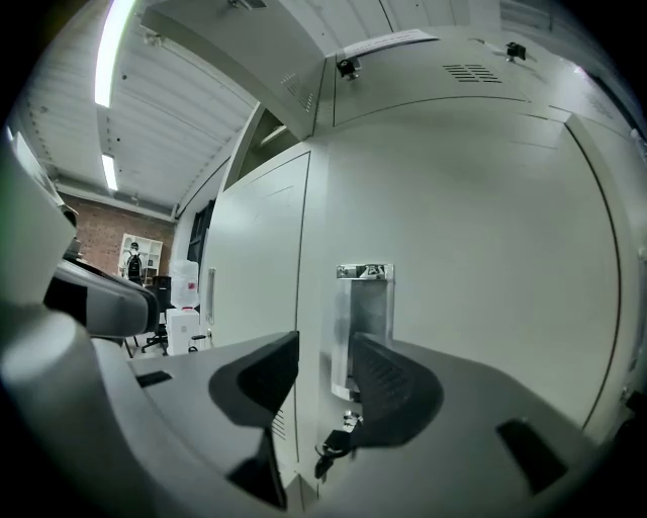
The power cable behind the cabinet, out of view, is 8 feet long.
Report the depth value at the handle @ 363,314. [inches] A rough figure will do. 4 inches
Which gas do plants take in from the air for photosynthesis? Plants take in carbon dioxide for photosynthesis.
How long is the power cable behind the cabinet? The power cable is 8 feet long.
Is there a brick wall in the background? Yes, on the left.
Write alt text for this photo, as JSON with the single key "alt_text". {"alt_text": "Wide-angle view from a robot gripper reaching toward a pale metal cabinet in a room with bright ceiling lights."}
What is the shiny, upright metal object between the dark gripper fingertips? It is a metal handle on the cabinet.
